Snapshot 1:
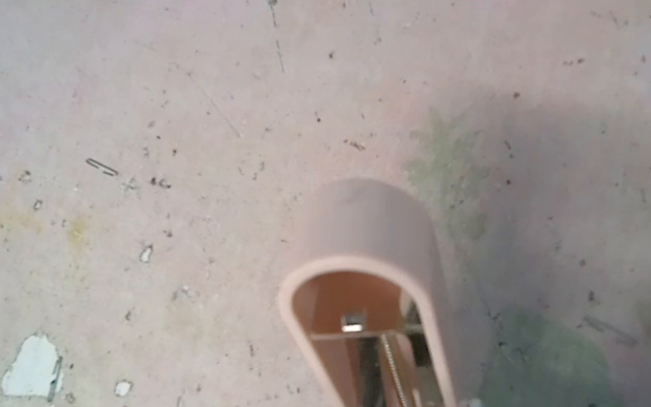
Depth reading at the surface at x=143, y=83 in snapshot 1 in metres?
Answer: roughly 0.184 metres
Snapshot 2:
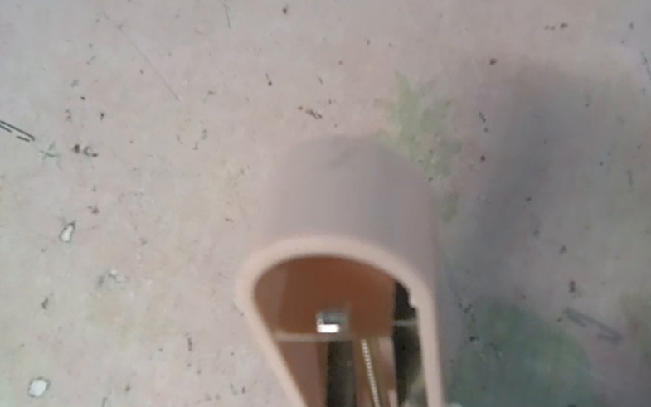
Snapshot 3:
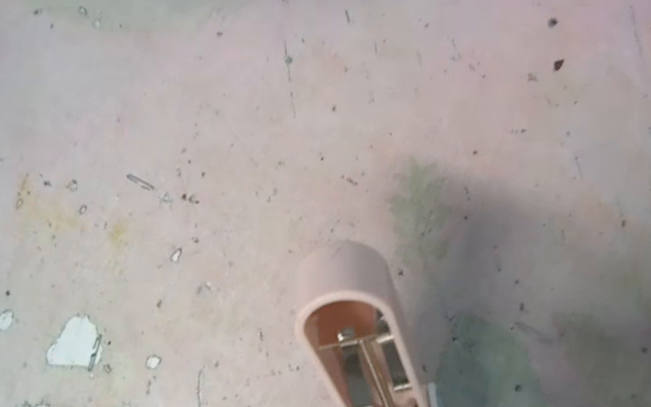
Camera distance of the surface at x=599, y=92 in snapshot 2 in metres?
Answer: roughly 0.122 metres
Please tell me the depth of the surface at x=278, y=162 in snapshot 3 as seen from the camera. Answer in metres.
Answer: roughly 0.208 metres
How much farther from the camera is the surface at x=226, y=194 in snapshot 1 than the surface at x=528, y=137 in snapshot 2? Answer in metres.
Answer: 0.041 metres
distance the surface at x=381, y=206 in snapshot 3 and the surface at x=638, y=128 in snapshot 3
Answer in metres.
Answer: roughly 0.088 metres
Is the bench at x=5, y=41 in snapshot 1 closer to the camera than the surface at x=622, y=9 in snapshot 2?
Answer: no
